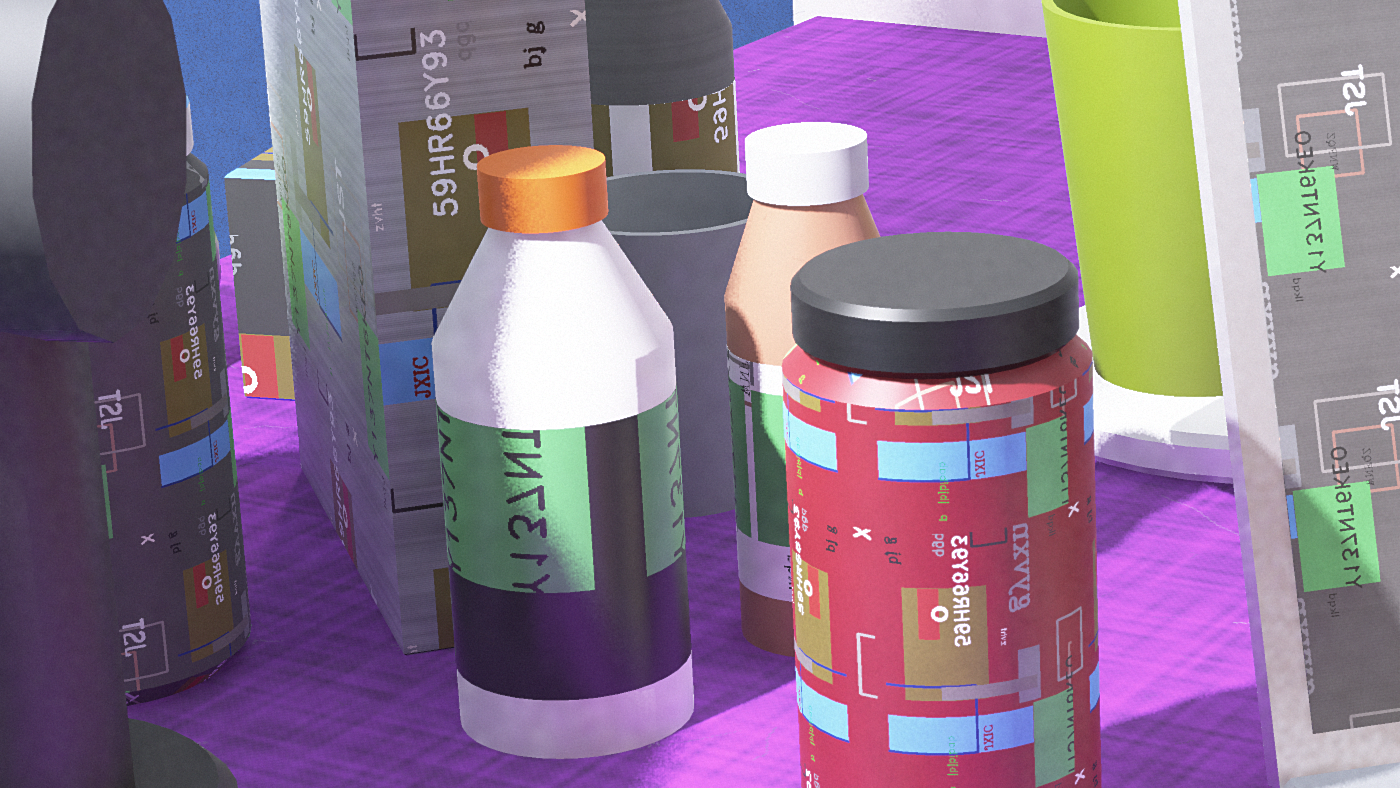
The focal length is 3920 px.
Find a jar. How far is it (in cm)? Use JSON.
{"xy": [942, 516], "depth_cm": 80.9}
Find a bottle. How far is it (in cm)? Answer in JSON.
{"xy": [561, 474], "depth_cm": 90.8}
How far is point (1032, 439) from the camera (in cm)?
80.9
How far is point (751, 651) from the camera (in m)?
0.988
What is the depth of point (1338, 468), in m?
0.871
